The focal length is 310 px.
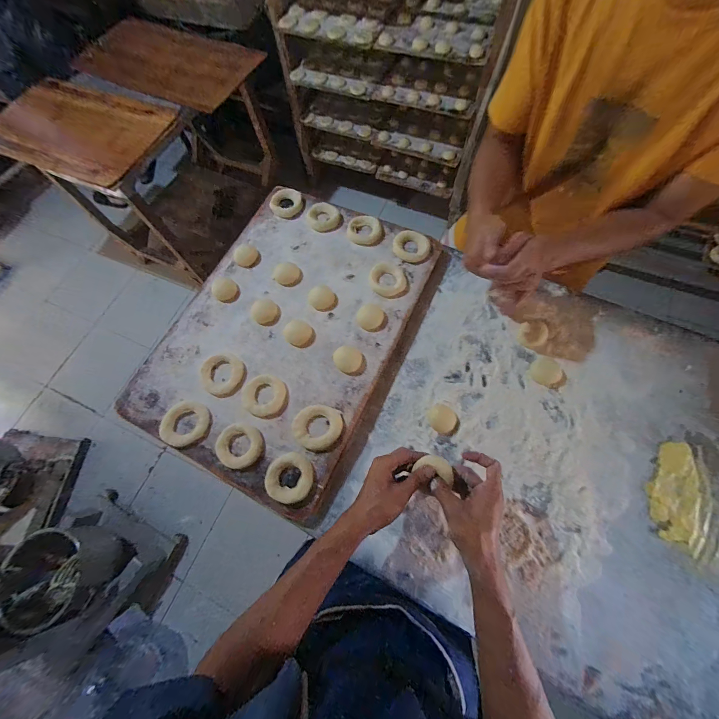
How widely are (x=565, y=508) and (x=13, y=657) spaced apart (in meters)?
1.776

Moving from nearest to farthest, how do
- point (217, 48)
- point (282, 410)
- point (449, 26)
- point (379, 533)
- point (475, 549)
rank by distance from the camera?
point (475, 549) < point (379, 533) < point (282, 410) < point (449, 26) < point (217, 48)

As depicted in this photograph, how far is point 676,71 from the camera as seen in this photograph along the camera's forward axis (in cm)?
42.9

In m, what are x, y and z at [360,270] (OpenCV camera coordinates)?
(0.001, -0.183, 0.637)

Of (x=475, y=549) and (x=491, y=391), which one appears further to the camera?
(x=491, y=391)

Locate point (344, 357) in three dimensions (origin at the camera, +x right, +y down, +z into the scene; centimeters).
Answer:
(-2.7, -0.4, 57.5)

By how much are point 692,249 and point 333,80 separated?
5.865ft

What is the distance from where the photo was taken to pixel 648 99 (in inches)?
18.16

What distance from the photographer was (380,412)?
1.866ft

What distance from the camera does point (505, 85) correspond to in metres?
0.568

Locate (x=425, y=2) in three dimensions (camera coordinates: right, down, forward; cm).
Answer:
(27.3, -148.7, 129.0)

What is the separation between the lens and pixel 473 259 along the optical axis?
1.688 ft

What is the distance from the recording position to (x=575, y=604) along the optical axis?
44.9cm

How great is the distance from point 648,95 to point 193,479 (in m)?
1.953

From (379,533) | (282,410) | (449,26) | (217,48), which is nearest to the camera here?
(379,533)

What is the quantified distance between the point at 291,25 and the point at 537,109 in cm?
144.8

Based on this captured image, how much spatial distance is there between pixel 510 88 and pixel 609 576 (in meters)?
0.823

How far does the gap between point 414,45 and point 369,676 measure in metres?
1.735

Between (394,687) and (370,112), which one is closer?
(394,687)

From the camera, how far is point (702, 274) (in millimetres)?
1365

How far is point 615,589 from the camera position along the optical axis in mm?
452

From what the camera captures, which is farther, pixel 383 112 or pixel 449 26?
pixel 383 112

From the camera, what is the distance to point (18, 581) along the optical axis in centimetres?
110.9
